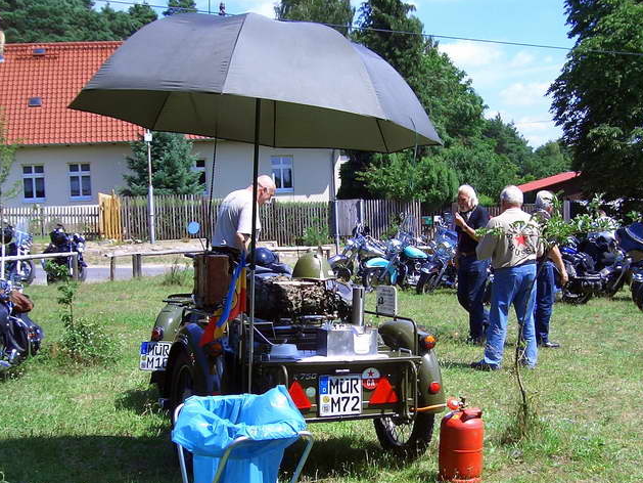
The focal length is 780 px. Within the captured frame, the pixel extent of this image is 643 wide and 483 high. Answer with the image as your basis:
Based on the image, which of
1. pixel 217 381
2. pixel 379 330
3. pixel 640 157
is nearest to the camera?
pixel 217 381

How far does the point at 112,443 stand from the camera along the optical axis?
5.66m

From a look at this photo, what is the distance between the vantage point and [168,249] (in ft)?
88.0

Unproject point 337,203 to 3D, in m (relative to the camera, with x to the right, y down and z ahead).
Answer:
(0.65, -1.50, 30.37)

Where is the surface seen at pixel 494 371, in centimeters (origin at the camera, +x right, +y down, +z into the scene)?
(175, 132, 778)

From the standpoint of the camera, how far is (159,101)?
20.0ft

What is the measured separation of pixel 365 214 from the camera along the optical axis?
30.7 meters

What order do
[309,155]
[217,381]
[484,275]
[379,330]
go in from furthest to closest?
[309,155]
[484,275]
[379,330]
[217,381]

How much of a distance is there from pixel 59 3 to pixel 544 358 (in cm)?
5692

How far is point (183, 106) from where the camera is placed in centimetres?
634

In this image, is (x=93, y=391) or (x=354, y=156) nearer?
(x=93, y=391)

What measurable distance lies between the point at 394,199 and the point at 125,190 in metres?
10.9

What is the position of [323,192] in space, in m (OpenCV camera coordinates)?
(0.10, -2.17, 34.82)

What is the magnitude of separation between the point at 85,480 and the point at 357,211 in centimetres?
2586

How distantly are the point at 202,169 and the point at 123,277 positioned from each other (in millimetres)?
15887

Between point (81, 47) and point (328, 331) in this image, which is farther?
point (81, 47)

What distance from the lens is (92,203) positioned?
33636mm

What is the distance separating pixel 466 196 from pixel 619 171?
18507 millimetres

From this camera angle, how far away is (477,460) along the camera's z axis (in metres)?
4.79

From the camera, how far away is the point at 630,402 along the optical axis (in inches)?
263

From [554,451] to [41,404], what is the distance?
13.6 feet

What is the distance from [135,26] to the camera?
5822cm

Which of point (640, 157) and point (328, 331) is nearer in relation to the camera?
point (328, 331)
